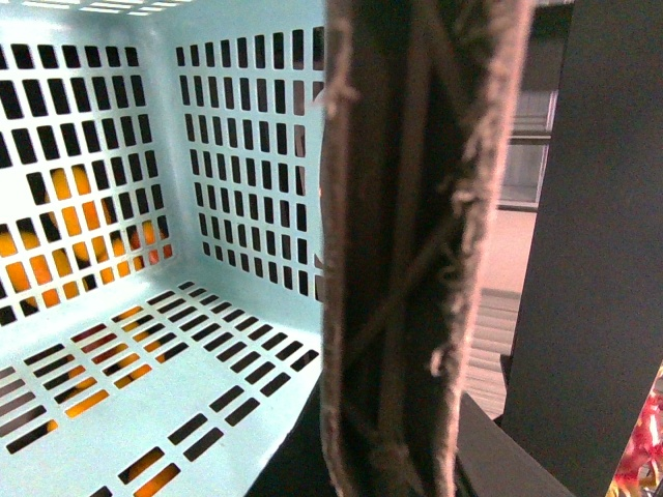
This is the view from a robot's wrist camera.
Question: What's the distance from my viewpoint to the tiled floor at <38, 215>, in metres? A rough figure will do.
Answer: I can't find the tiled floor in this picture.

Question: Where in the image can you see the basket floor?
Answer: <125, 362>

